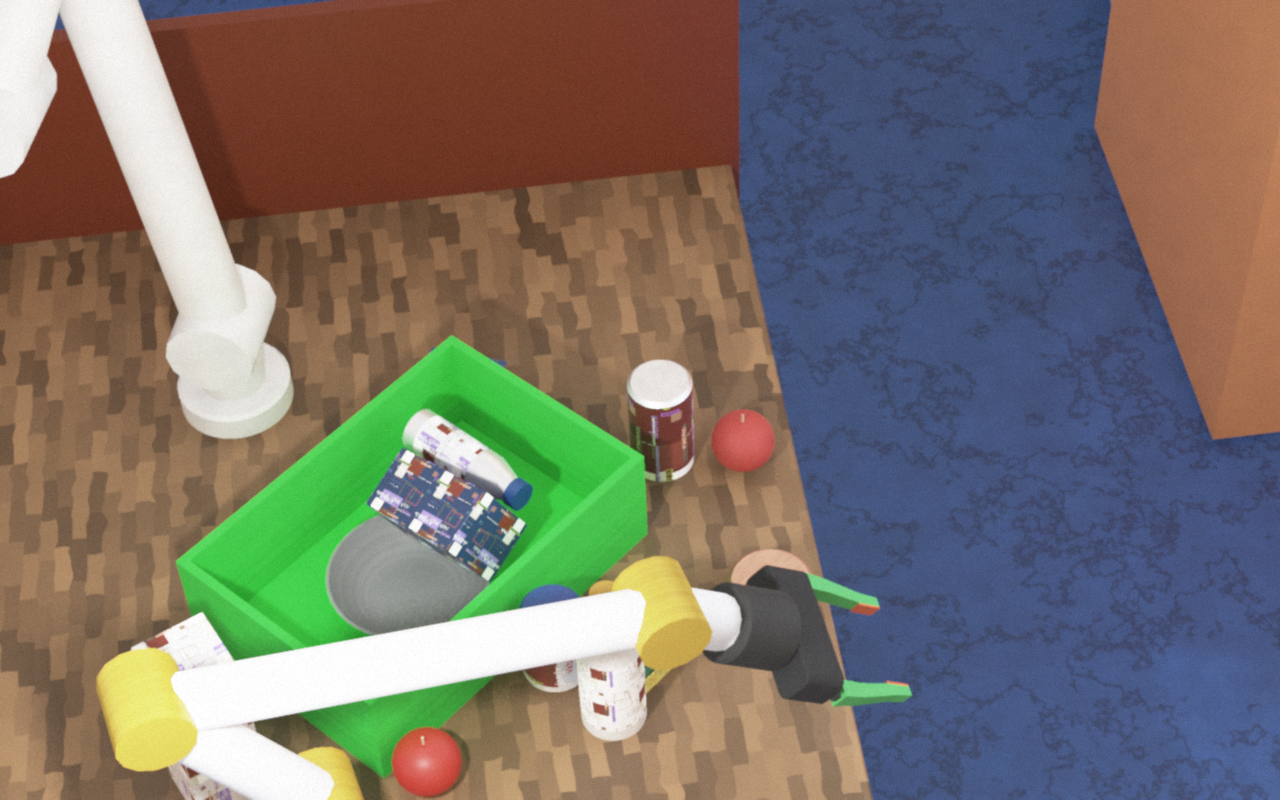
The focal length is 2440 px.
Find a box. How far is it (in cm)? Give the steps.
Position in the image: (446, 514)
Opposite edges: (383, 477), (510, 550)
Size in pixels = sqrt((510 - 383)^2 + (550 - 477)^2) = 146 px
Actual size ≈ 14.6 cm
Depth = focal length * actual size / size in pixels = 2440 * 14.6 / 146 = 244.0 cm
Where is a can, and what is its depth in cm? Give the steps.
Position in the image: (661, 418)
Opposite edges: (629, 421), (692, 420)
Size in pixels = sqrt((692 - 629)^2 + (421 - 420)^2) = 63 px
Actual size ≈ 6.3 cm
Depth = focal length * actual size / size in pixels = 2440 * 6.3 / 63 = 244.0 cm
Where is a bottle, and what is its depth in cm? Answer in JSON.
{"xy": [465, 458], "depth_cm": 239.1}
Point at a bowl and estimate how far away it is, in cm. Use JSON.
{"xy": [395, 581], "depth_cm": 243.7}
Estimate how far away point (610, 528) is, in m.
2.406
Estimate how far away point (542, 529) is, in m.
2.481
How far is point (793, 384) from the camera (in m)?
3.514
